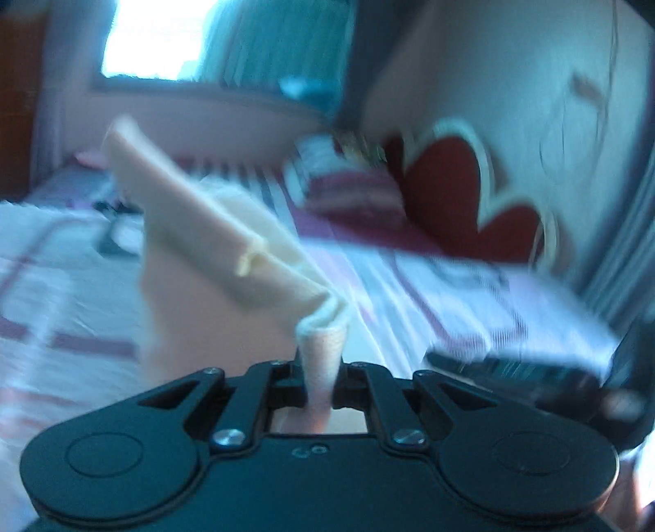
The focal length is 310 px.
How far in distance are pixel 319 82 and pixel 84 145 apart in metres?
1.58

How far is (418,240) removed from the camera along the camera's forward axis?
142.6cm

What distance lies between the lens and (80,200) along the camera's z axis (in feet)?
2.96

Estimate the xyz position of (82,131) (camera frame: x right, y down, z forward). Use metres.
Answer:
(-1.447, -0.891, 1.267)

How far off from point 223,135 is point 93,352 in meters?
1.77

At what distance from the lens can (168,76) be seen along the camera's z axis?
145.1 centimetres

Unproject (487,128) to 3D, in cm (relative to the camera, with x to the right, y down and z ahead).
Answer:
(82.2, -73.2, 120.7)

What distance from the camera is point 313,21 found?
1476 millimetres

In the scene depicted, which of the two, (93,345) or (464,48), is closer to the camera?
(93,345)

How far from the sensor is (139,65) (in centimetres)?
135.7

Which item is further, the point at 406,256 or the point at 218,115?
the point at 218,115

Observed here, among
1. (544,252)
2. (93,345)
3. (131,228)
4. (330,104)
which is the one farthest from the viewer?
(330,104)

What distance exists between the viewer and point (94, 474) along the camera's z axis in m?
0.04

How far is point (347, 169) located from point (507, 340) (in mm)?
1111

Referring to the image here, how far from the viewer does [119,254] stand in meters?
0.32

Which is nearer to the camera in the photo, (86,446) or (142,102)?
(86,446)

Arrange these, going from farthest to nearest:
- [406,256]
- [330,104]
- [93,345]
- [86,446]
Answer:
1. [330,104]
2. [406,256]
3. [93,345]
4. [86,446]

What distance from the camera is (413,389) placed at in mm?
88

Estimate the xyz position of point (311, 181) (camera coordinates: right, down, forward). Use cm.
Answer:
(-4.3, -44.6, 137.6)

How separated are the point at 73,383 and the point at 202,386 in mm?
187

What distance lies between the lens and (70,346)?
0.20m

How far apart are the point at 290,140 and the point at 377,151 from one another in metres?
0.61

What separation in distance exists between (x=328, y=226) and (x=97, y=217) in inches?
39.04
